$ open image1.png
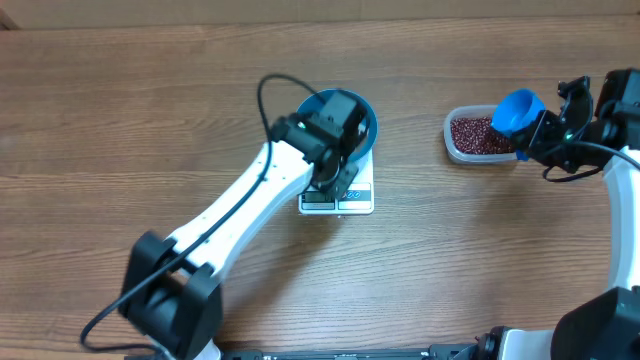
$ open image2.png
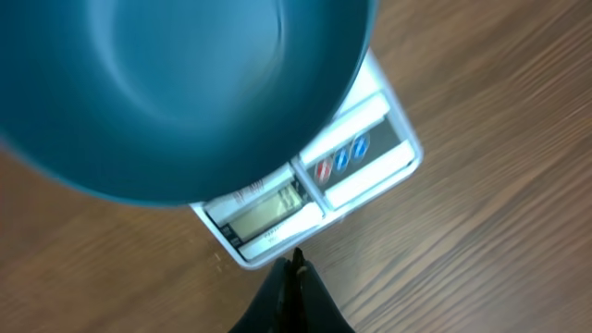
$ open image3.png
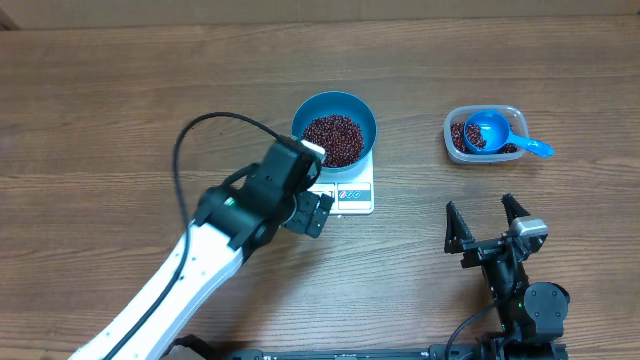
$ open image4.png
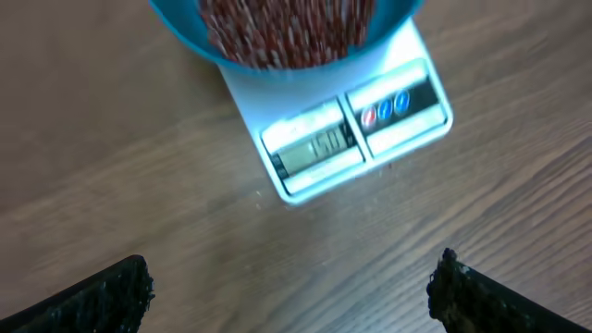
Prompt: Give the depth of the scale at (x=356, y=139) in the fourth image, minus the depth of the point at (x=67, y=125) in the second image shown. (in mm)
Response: 95 mm

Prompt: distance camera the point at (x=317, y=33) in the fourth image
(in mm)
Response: 209 mm

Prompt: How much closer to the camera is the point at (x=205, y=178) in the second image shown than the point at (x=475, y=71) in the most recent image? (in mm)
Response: 109 mm

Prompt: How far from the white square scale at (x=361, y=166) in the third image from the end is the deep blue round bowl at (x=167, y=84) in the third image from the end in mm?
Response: 134 mm

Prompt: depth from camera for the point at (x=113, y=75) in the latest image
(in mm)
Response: 261 mm

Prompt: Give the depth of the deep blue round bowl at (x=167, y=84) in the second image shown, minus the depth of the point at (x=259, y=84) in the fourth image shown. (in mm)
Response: -54 mm

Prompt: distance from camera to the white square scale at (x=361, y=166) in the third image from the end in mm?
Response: 206 mm

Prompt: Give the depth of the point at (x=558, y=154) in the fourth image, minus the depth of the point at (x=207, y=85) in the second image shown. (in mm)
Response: 67 mm

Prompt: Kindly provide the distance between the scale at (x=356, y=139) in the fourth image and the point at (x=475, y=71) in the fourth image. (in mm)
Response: 123 mm

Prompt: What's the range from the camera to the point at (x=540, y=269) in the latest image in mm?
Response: 247 mm

